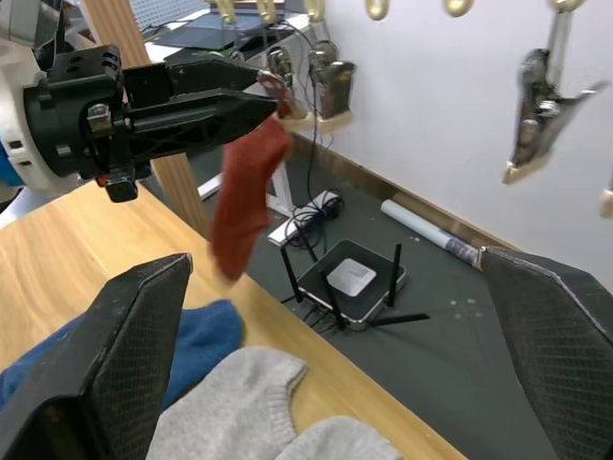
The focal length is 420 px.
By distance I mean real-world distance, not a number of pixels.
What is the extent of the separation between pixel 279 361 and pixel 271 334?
0.029 m

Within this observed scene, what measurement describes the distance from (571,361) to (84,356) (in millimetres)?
78

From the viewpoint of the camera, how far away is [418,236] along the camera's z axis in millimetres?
1291

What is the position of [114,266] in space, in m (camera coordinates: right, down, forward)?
(-0.225, 0.042, 0.489)

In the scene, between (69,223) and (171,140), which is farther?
(69,223)

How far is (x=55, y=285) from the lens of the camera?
0.480 metres

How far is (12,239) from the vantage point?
0.551 metres

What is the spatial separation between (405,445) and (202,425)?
5.84 inches

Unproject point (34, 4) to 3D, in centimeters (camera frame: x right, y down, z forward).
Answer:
(-10.9, -9.0, 16.2)

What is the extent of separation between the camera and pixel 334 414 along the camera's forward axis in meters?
0.322

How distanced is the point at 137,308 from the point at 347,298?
1.041 meters

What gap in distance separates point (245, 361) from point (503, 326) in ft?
0.940

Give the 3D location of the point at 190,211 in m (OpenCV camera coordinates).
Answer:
(-0.161, -0.026, 0.585)

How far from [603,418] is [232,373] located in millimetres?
312

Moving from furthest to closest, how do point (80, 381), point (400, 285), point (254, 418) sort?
point (400, 285) > point (254, 418) > point (80, 381)

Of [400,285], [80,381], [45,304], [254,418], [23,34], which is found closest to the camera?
[80,381]

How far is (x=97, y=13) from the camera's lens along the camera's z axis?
0.400 meters

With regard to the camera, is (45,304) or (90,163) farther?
(45,304)

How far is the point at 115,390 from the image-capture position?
0.210ft

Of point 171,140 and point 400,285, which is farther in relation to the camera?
point 400,285

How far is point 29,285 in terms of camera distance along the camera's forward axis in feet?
1.591

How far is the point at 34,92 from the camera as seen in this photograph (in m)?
0.176

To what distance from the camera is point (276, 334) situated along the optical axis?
37.6 cm
